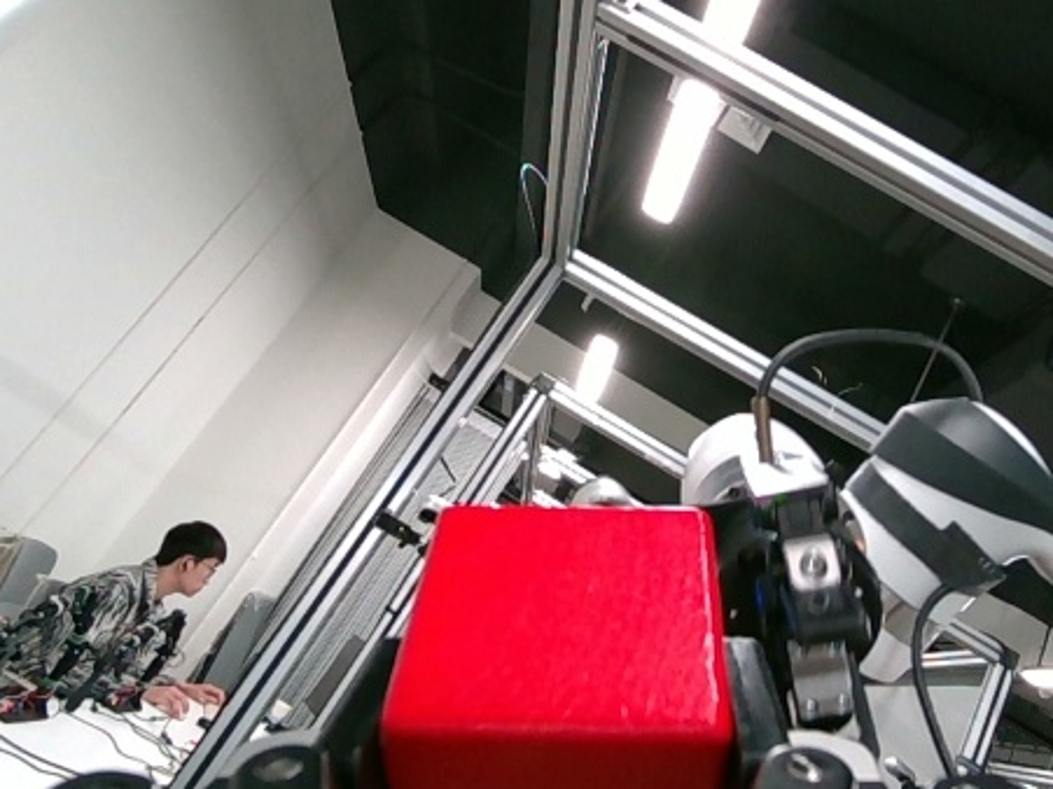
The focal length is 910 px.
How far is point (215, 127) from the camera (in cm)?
375.3
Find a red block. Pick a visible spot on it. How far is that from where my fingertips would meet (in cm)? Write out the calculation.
Where the fingertips would meet: pixel (567, 685), depth ~ 16.4 cm
Red block: pixel (556, 717), depth ~ 11.7 cm
Ahead = object depth - fingertip depth = 11.7 - 16.4 = -4.7 cm
Right of the fingertips ~ 0.2 cm
Down from the fingertips ~ -1.4 cm
Total distance = sqrt(ahead**2 + right**2 + down**2) = sqrt((-4.7)**2 + 0.2**2 + (-1.4)**2) = 4.9 cm
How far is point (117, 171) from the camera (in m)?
3.292
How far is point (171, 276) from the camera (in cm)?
389.0
